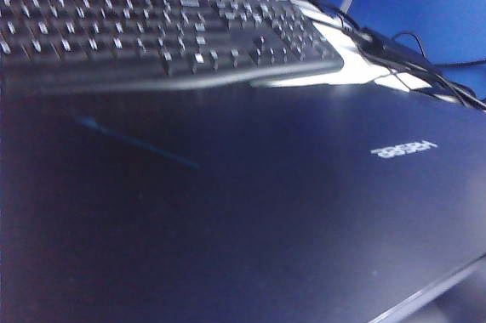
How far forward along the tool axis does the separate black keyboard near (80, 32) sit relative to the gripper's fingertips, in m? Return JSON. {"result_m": 0.243}
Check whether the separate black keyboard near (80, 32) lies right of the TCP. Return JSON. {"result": false}
